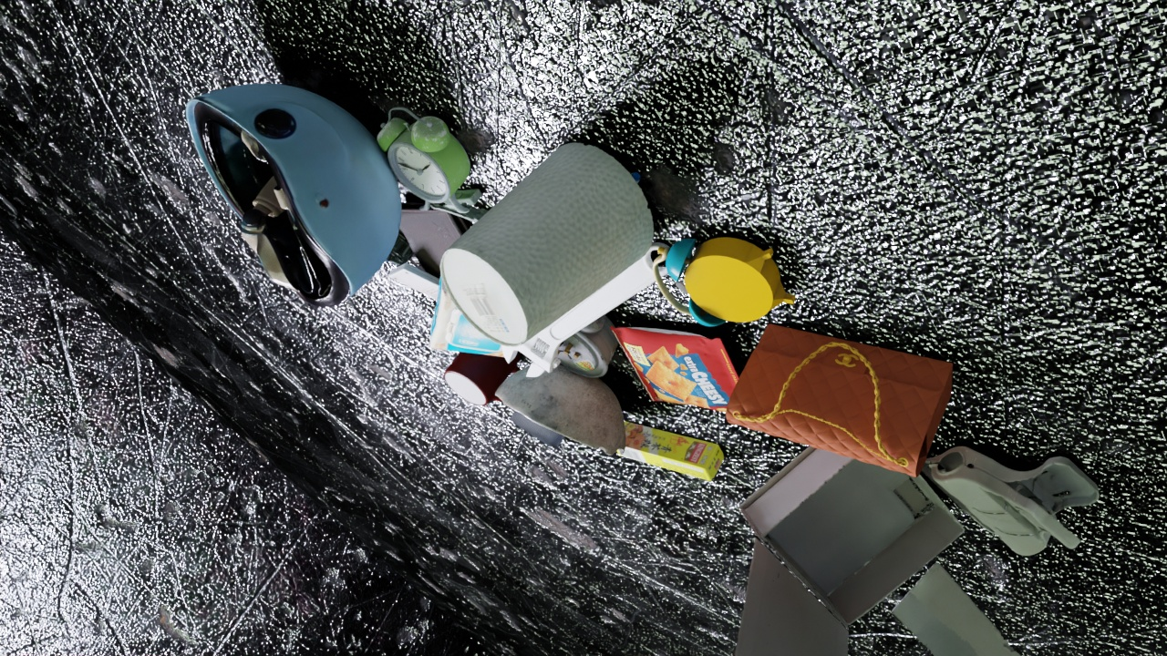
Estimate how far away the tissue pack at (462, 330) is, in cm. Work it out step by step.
Opposite edges: (444, 277), (444, 350)
True size ≈ 8.8 cm
Apparent size = 350 - 277 = 73 px
Focal length ≈ 840 px
Distance = focal length * true size / apparent size = 840 * 8.8 / 73 = 101.3 cm
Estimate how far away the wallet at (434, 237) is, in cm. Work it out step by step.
Opposite edges: (403, 207), (457, 239)
True size ≈ 7.7 cm
Apparent size = sqrt((457 - 403)^2 + (239 - 207)^2) = 63 px
Distance = focal length * true size / apparent size = 840 * 7.7 / 63 = 102.7 cm
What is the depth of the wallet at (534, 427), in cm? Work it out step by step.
Opposite edges: (511, 417), (561, 443)
True size ≈ 8.5 cm
Apparent size = sqrt((561 - 511)^2 + (443 - 417)^2) = 56 px
Distance = focal length * true size / apparent size = 840 * 8.5 / 56 = 127.5 cm
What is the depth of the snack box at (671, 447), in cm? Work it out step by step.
Opposite edges: (625, 439), (722, 464)
True size ≈ 13.1 cm
Apparent size = sqrt((722 - 625)^2 + (464 - 439)^2) = 100 px
Distance = focal length * true size / apparent size = 840 * 13.1 / 100 = 110.0 cm
